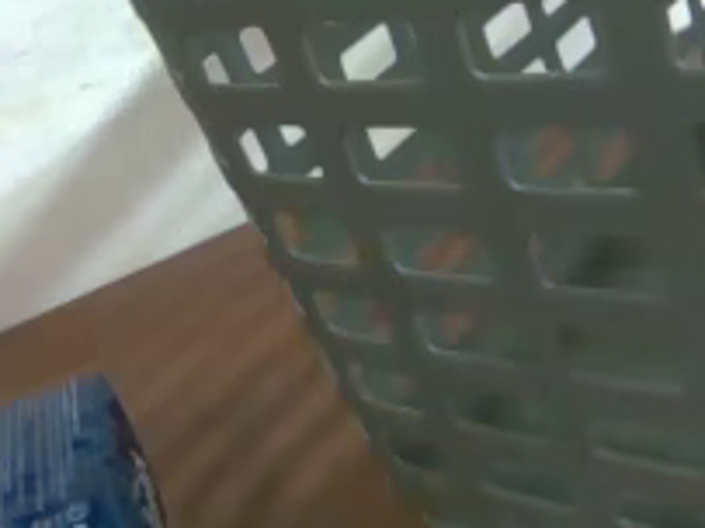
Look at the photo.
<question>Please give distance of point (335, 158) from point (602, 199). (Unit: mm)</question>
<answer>Around 56 mm, point to point.</answer>
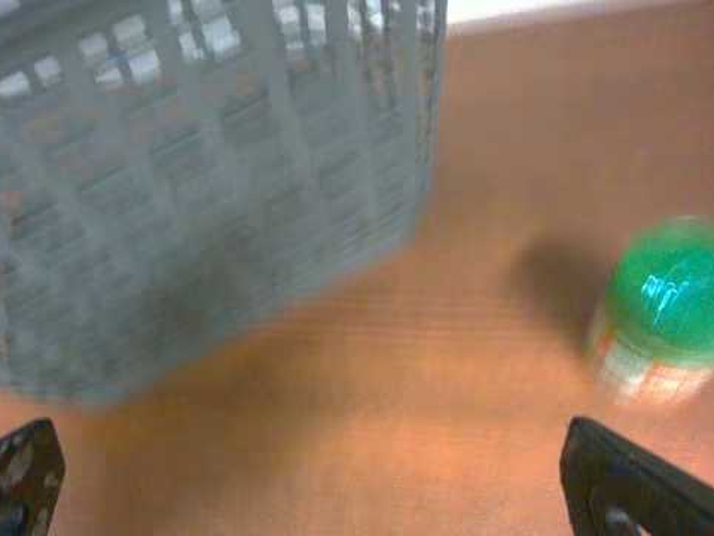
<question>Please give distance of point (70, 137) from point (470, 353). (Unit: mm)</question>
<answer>Around 272 mm, point to point.</answer>
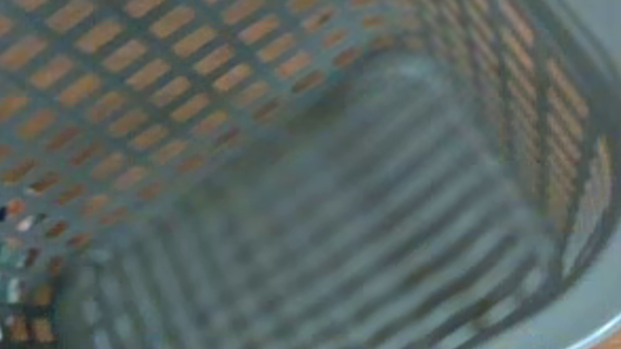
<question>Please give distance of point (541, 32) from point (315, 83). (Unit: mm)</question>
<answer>Around 297 mm, point to point.</answer>
